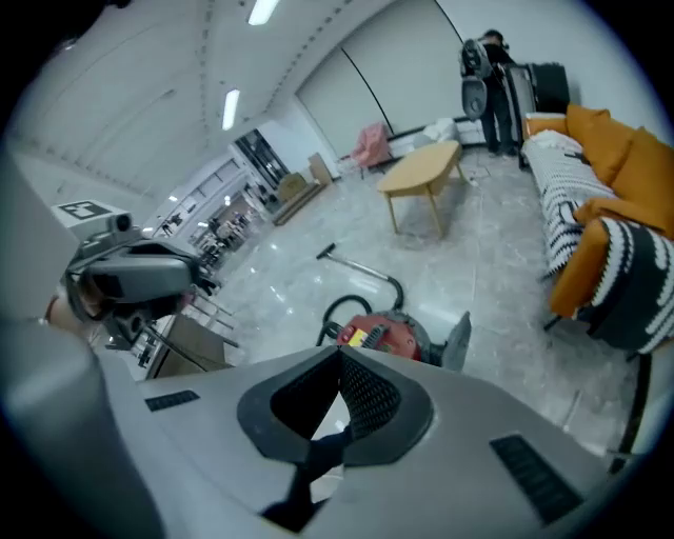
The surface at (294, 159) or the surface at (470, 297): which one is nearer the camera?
surface at (470, 297)
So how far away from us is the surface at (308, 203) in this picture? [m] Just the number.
4.06
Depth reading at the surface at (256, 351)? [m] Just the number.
1.32
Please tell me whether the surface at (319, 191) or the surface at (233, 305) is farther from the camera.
surface at (319, 191)
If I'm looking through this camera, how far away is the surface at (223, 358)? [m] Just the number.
1.16
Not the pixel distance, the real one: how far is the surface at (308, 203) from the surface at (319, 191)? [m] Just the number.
0.67
